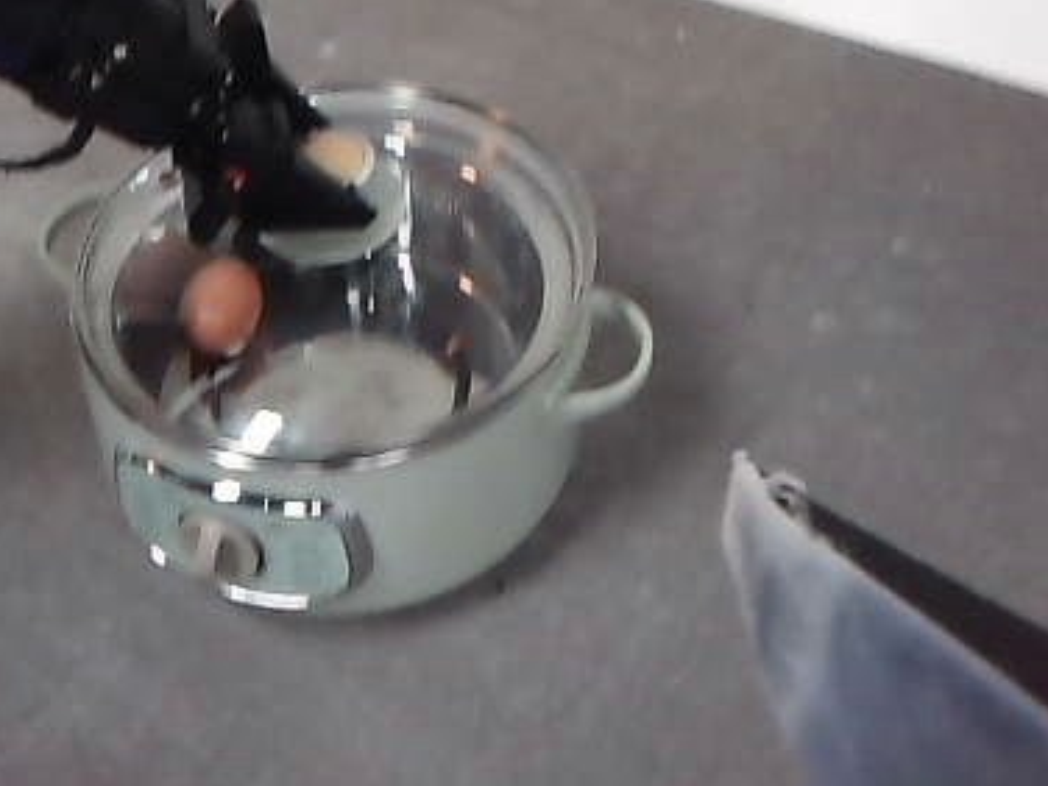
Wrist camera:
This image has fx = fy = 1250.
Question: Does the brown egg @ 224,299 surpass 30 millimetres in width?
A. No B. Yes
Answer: B

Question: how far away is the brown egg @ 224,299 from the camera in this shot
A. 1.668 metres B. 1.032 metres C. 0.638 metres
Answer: C

